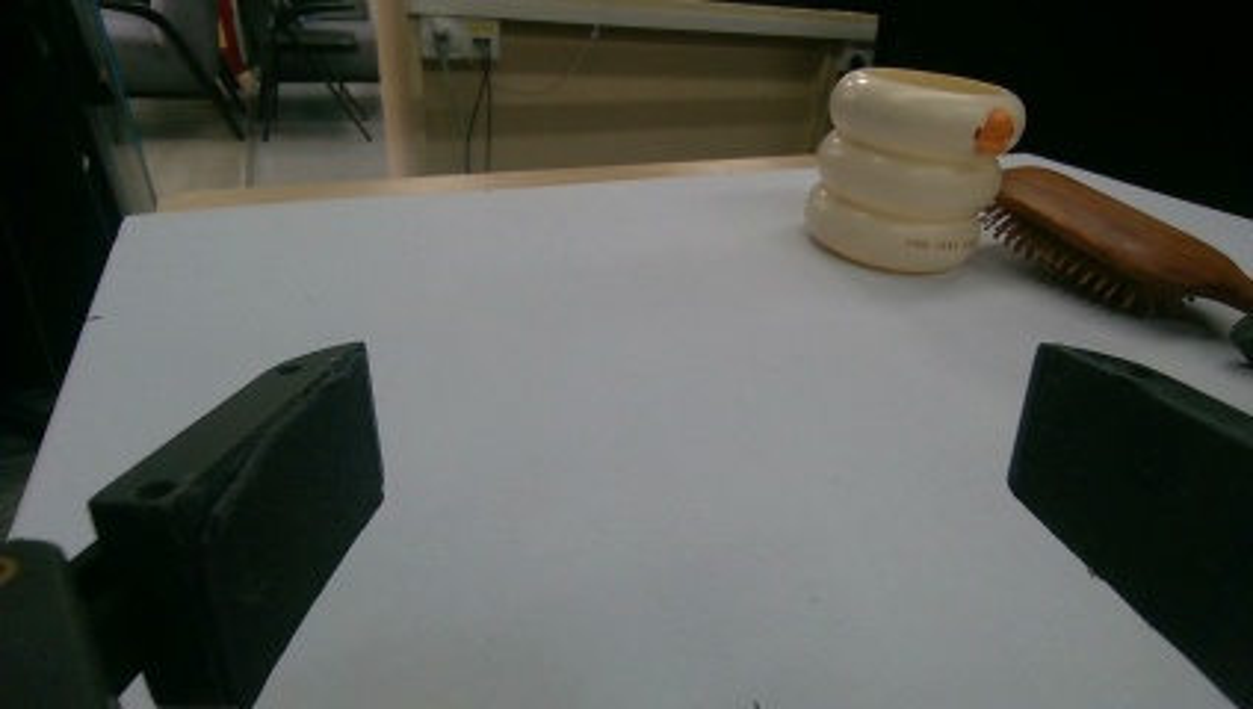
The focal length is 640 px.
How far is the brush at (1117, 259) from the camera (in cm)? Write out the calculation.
Real size ≈ 5.2 cm
Opposite edges: (1098, 301), (1140, 213)
Size in pixels = √((1140 − 1098)² + (301 − 213)²) = 98 px
Depth = focal length × real size ÷ size in pixels = 640 × 5.2 ÷ 98 = 34.0 cm
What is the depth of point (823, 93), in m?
1.892
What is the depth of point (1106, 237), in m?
0.341
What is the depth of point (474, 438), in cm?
21.2
